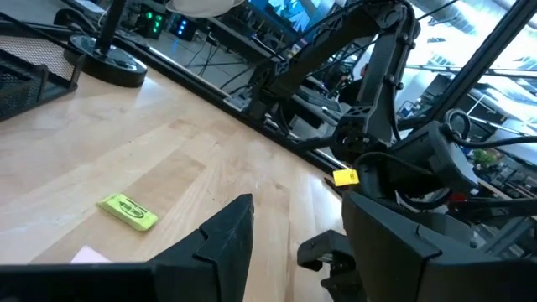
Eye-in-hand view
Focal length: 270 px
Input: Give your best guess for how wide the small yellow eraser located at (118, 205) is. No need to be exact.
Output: about 0.02 m
